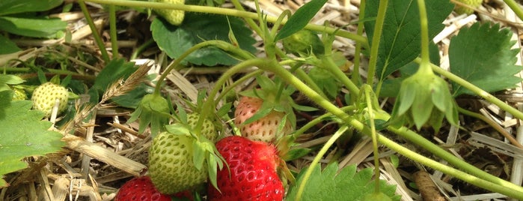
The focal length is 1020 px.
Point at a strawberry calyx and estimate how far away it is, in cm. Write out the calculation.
Pixel: (152, 113)
Edge pixels: (138, 132), (163, 97)
Apparent size = √((163 − 138)² + (132 − 97)²) = 43 px
Real size ≈ 2.0 cm
Depth = focal length × real size / apparent size = 1020 × 2.0 / 43 = 47.4 cm
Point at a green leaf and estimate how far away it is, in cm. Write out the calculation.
Pixel: (200, 34)
Edge pixels: (153, 36), (254, 40)
Apparent size = √((254 − 153)² + (40 − 36)²) = 101 px
Real size ≈ 5.8 cm
Depth = focal length × real size / apparent size = 1020 × 5.8 / 101 = 58.6 cm
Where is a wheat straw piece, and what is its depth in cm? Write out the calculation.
Pixel: (105, 155)
Edge pixels: (63, 138), (144, 172)
Apparent size = √((144 − 63)² + (172 − 138)²) = 88 px
Real size ≈ 4.3 cm
Depth = focal length × real size / apparent size = 1020 × 4.3 / 88 = 49.8 cm
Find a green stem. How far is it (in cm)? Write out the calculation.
Pixel: (373, 136)
Edge pixels: (367, 85), (378, 193)
Apparent size = √((378 − 367)² + (193 − 85)²) = 109 px
Real size ≈ 4.7 cm
Depth = focal length × real size / apparent size = 1020 × 4.7 / 109 = 44.0 cm
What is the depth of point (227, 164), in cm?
45.7
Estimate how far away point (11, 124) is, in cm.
48.3
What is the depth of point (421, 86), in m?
0.390
